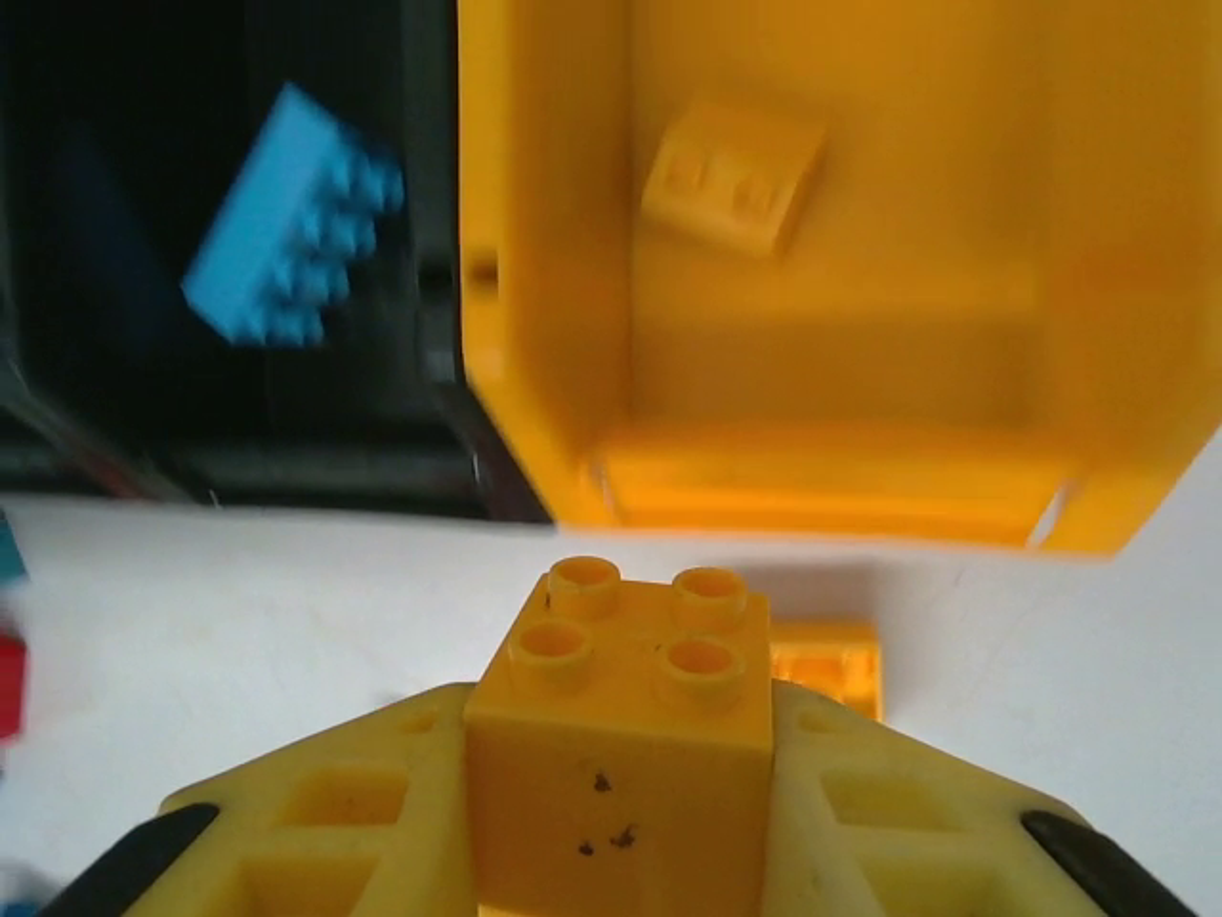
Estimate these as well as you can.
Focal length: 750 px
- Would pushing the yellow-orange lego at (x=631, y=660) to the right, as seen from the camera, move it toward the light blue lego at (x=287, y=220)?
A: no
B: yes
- A
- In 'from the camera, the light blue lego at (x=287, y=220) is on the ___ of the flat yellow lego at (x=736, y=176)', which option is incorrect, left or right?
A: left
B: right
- B
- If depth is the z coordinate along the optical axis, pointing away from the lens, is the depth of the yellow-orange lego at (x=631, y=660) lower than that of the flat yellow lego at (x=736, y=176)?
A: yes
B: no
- A
